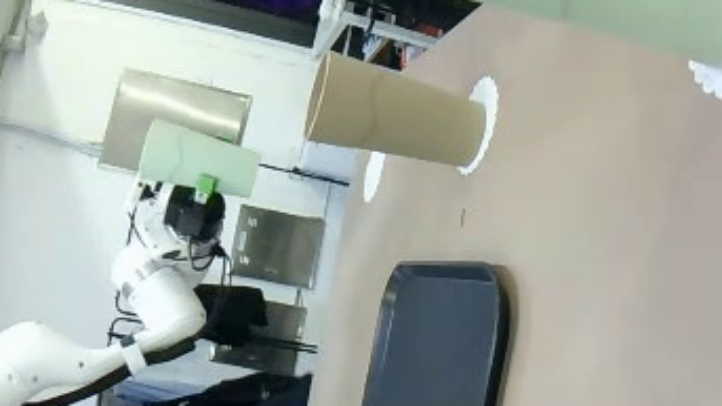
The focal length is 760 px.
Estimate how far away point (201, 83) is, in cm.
438.8
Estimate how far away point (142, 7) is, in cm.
436.1
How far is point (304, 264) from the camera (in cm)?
445.4
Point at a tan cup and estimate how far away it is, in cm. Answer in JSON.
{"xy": [365, 106], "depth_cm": 65.1}
